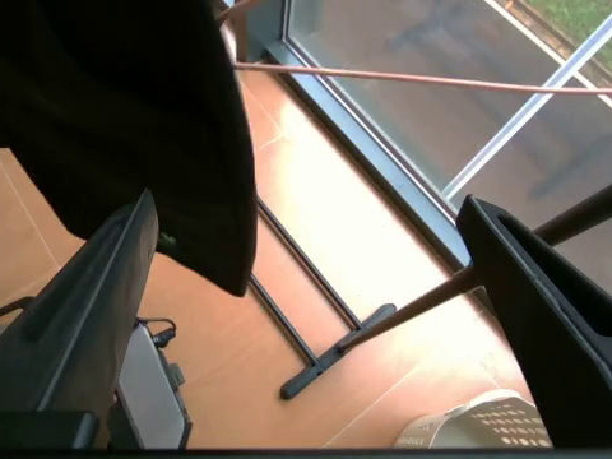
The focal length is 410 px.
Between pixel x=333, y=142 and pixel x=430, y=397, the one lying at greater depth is pixel x=333, y=142.
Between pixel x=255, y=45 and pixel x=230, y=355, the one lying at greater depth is pixel x=255, y=45.
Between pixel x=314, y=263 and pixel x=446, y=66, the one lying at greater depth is pixel x=314, y=263.
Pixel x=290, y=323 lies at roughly 1181 millimetres from the camera.
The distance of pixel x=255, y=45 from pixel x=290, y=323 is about 1000 millimetres.
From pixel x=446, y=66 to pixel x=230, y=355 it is 933 millimetres.
